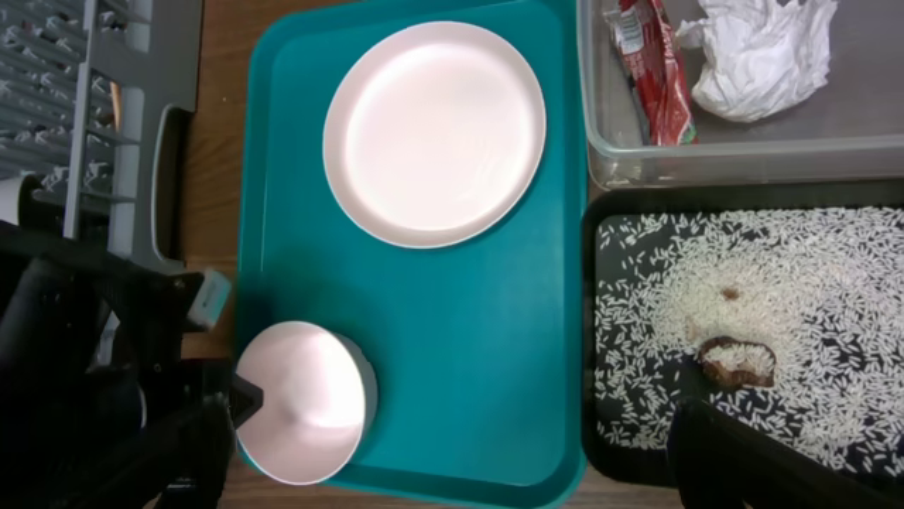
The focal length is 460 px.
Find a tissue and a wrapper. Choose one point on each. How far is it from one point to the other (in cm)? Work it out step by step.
Tissue: pixel (757, 53), depth ≈ 27.5 cm
Wrapper: pixel (653, 78), depth ≈ 32.5 cm
Difference in the image plane ≈ 4.1 cm
Depth difference = 32.5 - 27.5 = 5.0 cm
Distance = sqrt(difference in the image plane^2 + depth difference^2) = sqrt(4.1^2 + 5.0^2) = 6.5 cm
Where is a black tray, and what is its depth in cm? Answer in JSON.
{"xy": [591, 369], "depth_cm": 32.8}
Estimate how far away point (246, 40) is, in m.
0.459
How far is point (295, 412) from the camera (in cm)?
38.4
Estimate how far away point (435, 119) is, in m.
0.384
